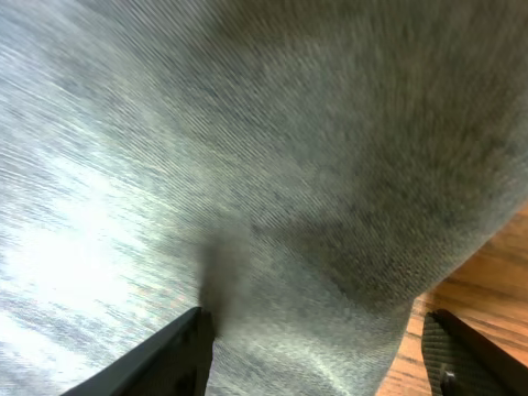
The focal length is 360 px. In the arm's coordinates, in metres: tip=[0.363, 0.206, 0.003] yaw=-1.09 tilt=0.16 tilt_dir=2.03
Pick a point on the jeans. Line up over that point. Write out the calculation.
Jeans: pixel (277, 152)
Spot straight below the gripper: (320, 307)
Error right in the picture ~ -0.011 m
Error up in the picture ~ 0.044 m
Picture right, in the arm's axes = (cos(yaw), sin(yaw)) = (cos(-1.09), sin(-1.09)) = (0.462, -0.887)
Picture up, in the arm's axes = (-sin(yaw), cos(yaw)) = (0.887, 0.462)
Move = error right * picture right + error up * picture up = -0.011 * (0.462, -0.887) + 0.044 * (0.887, 0.462) = (0.034, 0.030) m
New position = tip + move = (0.363, 0.206) + (0.034, 0.030) = (0.397, 0.236) m
Length of the move = sqrt(0.034**2 + 0.030**2) = 0.045 m
Lined up before the move (within 0.02 m)? 0.045 >= 0.02, so no
